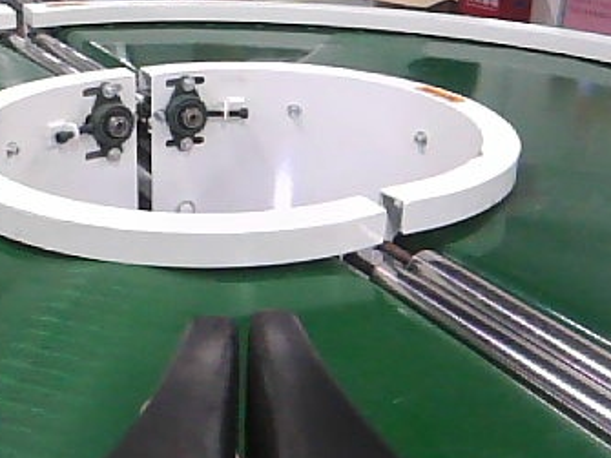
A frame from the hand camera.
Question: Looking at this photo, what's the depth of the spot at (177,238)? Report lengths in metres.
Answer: The spot at (177,238) sits about 0.729 m away.

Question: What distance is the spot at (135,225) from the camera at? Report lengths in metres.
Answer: I'd estimate 0.731 m.

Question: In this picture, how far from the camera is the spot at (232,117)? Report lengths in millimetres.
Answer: Its depth is about 1263 mm.

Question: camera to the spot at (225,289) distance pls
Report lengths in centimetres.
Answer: It's roughly 71.9 cm from the lens.

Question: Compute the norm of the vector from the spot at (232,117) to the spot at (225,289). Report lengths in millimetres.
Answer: roughly 583 mm

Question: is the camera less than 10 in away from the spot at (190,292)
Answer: no

